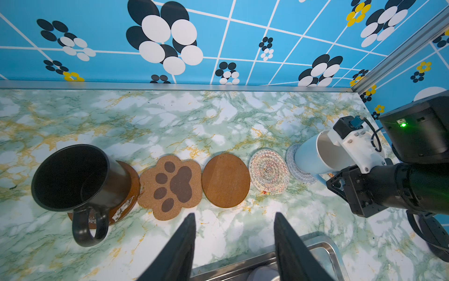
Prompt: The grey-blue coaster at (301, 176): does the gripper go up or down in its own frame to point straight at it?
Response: down

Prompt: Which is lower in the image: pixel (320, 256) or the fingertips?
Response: pixel (320, 256)

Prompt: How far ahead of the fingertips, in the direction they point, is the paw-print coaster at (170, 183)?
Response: 18.3 cm

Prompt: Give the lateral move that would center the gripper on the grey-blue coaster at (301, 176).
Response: right by 17.7 cm

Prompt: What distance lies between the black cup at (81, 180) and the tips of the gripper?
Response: 31.3 cm

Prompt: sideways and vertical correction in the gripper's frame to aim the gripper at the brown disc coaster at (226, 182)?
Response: left by 1.1 cm / down by 16.2 cm

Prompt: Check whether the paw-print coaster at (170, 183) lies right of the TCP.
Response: no

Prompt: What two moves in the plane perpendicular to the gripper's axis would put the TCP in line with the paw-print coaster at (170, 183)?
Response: left by 12.7 cm / down by 14.7 cm

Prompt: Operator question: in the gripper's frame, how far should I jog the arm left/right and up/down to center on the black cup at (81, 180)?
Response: left by 25.8 cm / down by 10.4 cm

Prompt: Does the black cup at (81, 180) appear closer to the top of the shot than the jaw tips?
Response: yes

